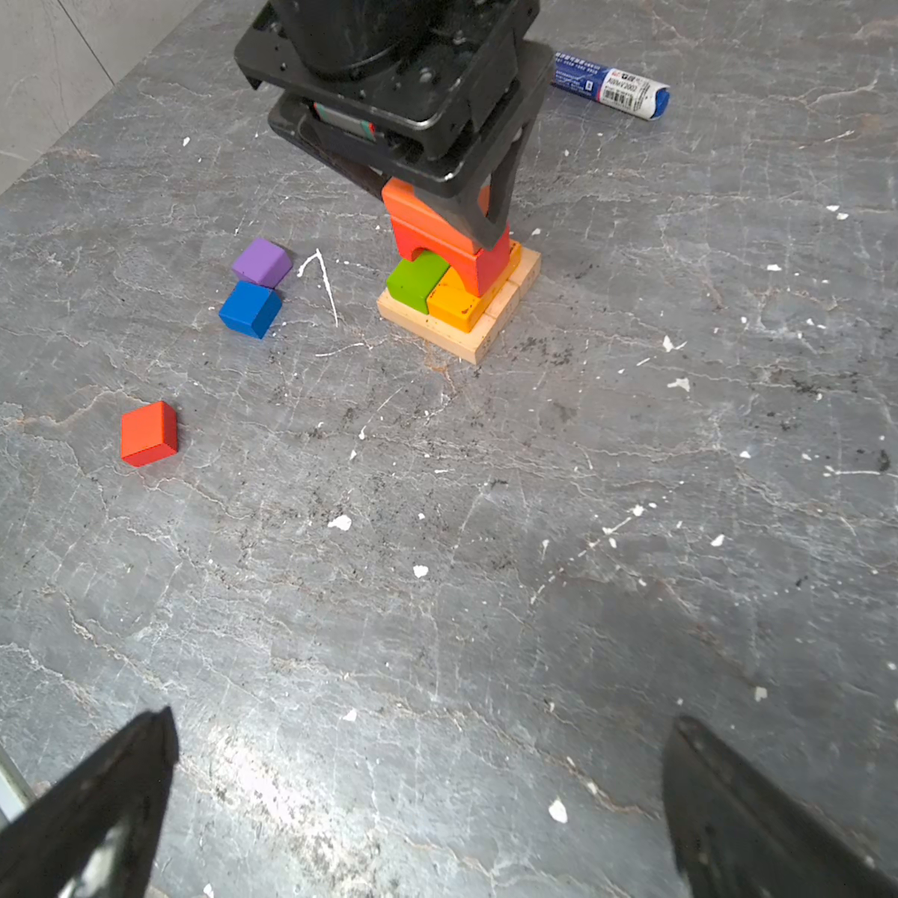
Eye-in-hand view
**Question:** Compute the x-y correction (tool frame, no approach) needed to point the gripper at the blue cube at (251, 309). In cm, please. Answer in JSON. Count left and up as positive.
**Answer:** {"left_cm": 10.6, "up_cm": 1.4}

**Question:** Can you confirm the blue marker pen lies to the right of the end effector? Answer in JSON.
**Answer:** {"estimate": true}

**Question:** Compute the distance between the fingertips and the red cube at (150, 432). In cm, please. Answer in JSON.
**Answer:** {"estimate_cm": 27.7}

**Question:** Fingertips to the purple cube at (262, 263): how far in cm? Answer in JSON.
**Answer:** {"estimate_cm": 32.4}

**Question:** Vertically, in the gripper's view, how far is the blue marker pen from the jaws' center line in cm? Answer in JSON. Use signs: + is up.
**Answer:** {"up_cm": 14.3}

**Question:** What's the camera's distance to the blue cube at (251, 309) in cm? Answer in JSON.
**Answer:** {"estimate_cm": 33.4}

